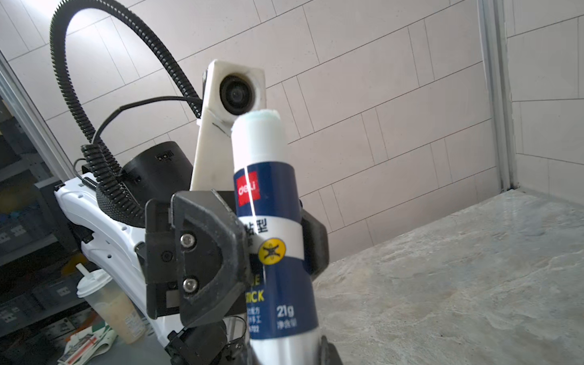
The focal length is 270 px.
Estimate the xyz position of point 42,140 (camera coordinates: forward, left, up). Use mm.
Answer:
(617, 566, 88)

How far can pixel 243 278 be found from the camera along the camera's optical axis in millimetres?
85

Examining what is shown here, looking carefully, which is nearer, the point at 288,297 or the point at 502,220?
the point at 288,297

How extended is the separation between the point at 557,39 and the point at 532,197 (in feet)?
0.994

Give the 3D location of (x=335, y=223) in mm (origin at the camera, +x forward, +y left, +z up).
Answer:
(739, -117, -112)

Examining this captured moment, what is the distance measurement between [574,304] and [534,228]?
7.62 inches

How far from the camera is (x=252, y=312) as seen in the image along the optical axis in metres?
0.086

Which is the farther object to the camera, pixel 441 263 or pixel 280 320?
pixel 441 263

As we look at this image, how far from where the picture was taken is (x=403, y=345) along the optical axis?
409 millimetres

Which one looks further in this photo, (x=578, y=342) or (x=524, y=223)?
(x=524, y=223)

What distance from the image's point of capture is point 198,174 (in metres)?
0.179

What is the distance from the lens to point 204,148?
177 millimetres

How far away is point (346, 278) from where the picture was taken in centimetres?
60.4

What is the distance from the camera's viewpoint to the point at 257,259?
0.291 feet

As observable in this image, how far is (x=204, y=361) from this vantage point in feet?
1.288

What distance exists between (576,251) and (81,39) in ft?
3.383

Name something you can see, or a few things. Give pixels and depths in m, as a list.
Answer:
- uncapped glue stick (268, 180): 0.097 m

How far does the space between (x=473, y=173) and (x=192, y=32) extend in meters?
0.776
